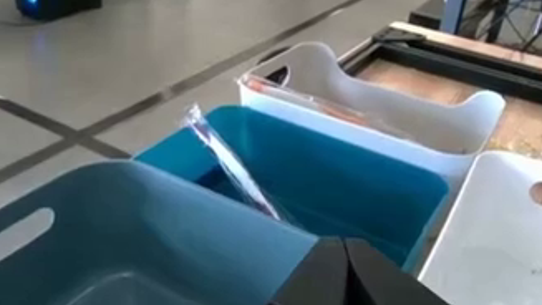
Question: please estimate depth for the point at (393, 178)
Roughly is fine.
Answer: About 38 centimetres.

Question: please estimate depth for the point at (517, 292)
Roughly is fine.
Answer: About 36 centimetres.

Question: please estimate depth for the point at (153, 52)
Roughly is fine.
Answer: About 301 centimetres.

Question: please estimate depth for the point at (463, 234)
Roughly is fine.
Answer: About 38 centimetres.

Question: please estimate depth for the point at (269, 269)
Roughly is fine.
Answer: About 30 centimetres.

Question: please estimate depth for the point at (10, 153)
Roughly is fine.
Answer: About 207 centimetres.

